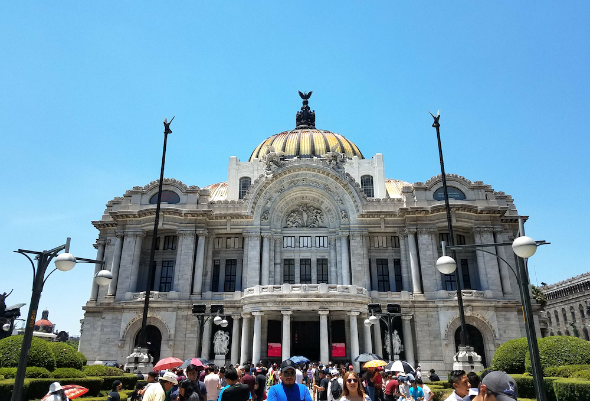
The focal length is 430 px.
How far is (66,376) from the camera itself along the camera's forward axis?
21.4 m

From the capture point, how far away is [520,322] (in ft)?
135

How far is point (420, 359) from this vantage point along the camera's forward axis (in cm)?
4000

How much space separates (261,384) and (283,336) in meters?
21.3

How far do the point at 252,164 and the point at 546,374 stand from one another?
41326 millimetres

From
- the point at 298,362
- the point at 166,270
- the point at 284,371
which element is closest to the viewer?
the point at 284,371

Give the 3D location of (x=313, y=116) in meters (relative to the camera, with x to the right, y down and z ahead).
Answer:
(3.14, -14.25, 71.94)

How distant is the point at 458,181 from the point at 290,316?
2264 centimetres

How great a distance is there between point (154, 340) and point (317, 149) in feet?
104

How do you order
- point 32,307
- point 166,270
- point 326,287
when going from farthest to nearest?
point 166,270
point 326,287
point 32,307

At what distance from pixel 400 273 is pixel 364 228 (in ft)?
20.6

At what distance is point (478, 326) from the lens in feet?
134

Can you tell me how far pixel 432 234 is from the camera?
44.0m

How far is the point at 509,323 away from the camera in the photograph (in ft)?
133

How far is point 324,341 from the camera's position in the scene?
37.1 m

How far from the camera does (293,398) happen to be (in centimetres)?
723

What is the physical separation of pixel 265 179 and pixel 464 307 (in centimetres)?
2379

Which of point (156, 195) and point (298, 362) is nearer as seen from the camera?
point (298, 362)

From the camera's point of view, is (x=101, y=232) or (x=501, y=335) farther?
(x=101, y=232)

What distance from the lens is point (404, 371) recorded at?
18.9 m

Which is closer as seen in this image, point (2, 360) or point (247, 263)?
point (2, 360)

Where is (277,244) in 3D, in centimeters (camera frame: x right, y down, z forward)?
(-191, 478, 4666)

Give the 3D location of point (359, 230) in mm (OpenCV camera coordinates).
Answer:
(6868, 3199, 45281)
